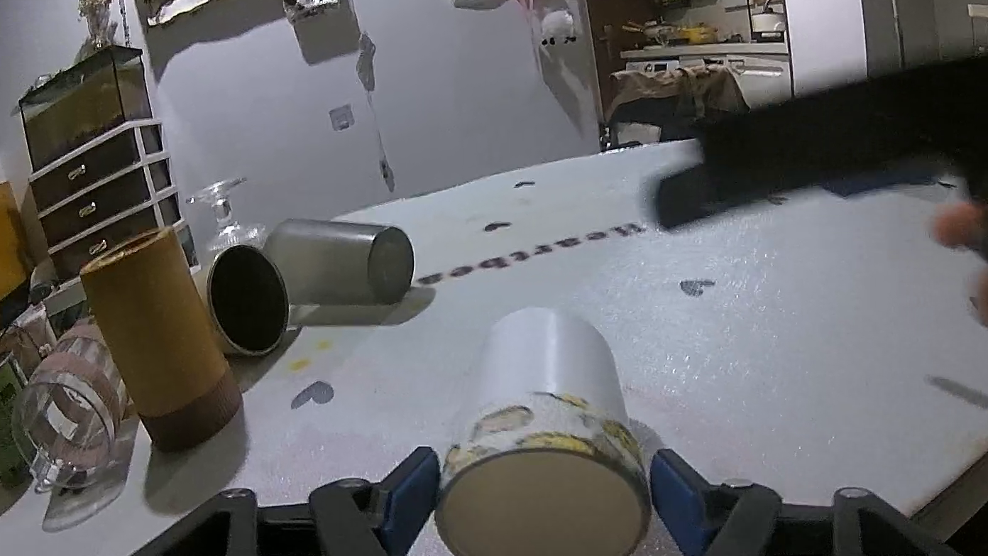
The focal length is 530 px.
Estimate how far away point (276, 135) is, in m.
1.135
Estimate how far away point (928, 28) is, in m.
1.447
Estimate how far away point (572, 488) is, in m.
0.130
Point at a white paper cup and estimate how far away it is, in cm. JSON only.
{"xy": [544, 492], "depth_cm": 13.0}
